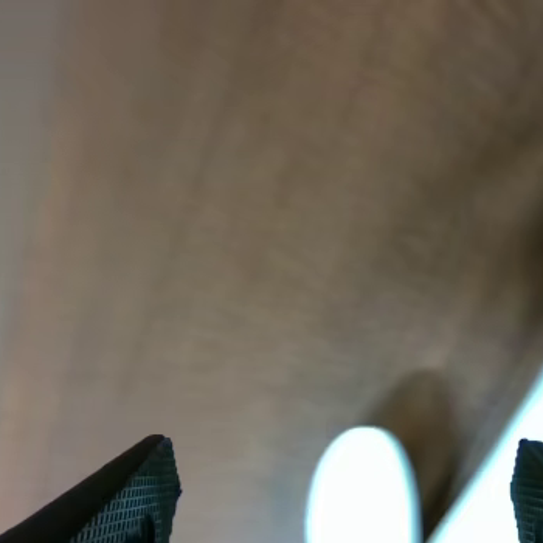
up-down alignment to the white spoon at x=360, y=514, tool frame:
Down 2 inches.
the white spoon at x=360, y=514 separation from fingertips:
2 inches.
